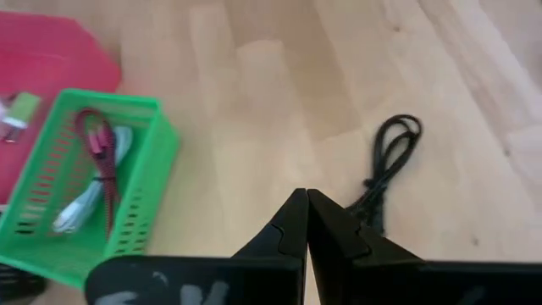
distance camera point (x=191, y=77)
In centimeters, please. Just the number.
30.0

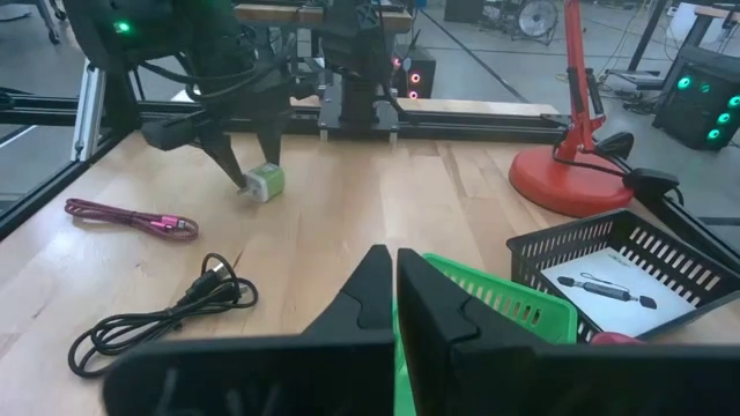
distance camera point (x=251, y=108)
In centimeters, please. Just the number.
37.6

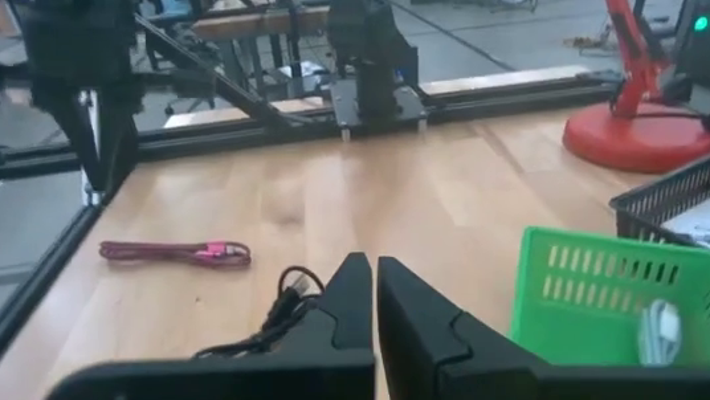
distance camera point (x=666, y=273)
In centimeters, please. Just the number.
27.5

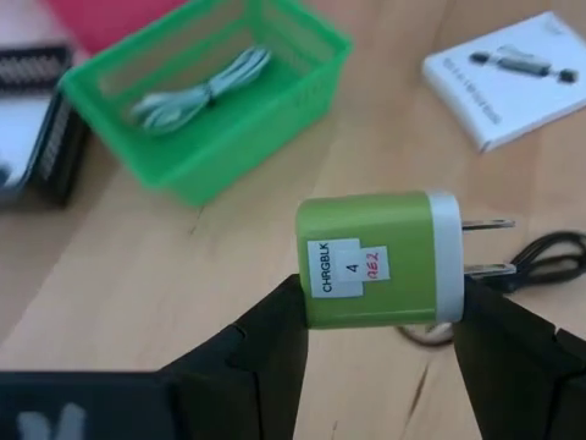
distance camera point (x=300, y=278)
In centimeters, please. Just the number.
9.5

